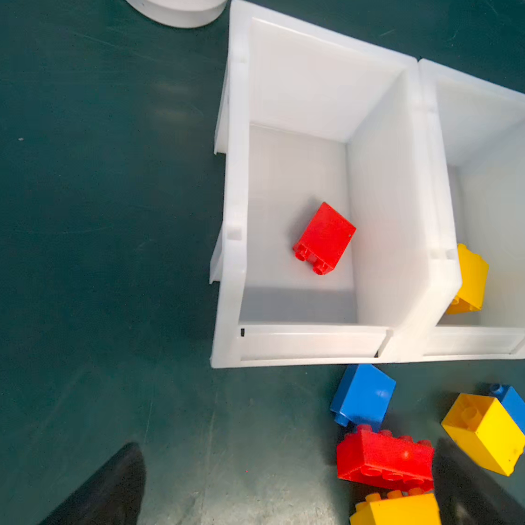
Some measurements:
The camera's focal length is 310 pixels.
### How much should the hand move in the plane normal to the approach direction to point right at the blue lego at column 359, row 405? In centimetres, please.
5.0 centimetres to the right, 8.1 centimetres down

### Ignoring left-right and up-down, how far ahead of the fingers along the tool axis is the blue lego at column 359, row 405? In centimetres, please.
8.8 centimetres

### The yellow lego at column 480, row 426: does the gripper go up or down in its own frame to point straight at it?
down

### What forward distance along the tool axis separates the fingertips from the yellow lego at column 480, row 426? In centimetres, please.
8.8 centimetres

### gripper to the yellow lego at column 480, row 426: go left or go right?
right

